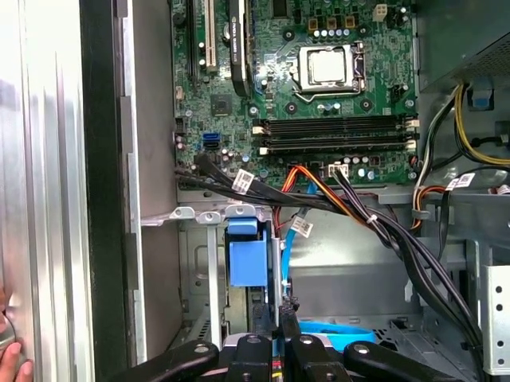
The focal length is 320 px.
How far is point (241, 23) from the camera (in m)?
0.252
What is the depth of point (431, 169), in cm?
31.9
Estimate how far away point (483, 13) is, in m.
0.225
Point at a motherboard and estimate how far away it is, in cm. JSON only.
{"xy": [285, 83], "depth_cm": 31.9}
